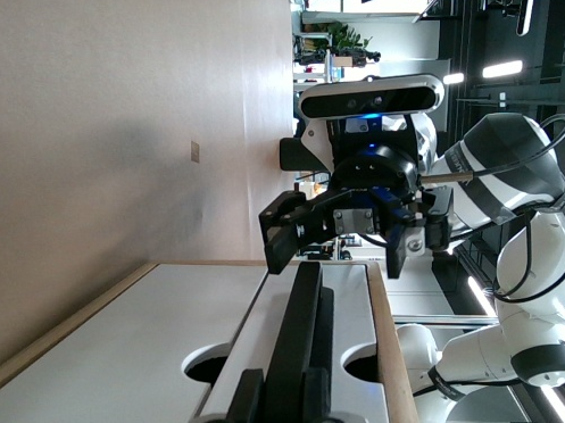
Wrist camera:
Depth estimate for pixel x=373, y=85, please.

31.6 cm.

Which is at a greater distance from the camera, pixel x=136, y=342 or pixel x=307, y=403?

Pixel x=136, y=342.

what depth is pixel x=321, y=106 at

32.6 cm.

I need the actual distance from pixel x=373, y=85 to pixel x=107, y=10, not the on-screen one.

20.4 cm.

